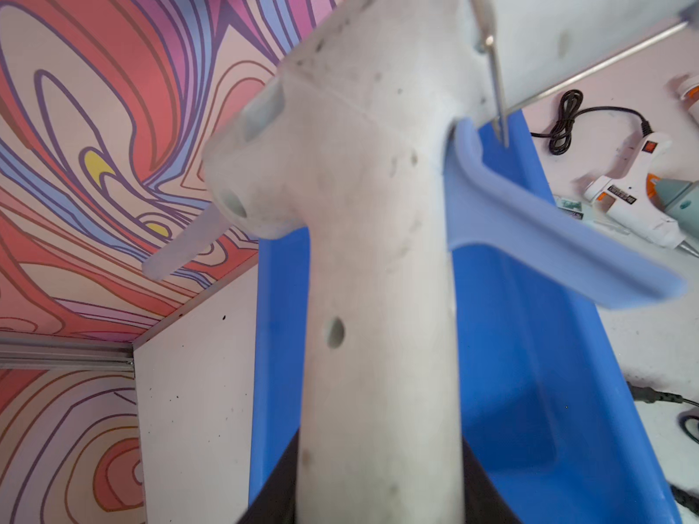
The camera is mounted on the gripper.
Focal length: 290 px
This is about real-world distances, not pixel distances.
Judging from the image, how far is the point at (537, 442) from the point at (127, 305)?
61.4 centimetres.

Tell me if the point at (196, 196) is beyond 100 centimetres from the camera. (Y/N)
N.

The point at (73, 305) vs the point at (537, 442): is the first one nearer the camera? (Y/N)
N.

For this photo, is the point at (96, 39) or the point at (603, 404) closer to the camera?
The point at (603, 404).

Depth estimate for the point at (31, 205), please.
35.2 centimetres.

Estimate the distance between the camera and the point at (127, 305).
52.1 centimetres.

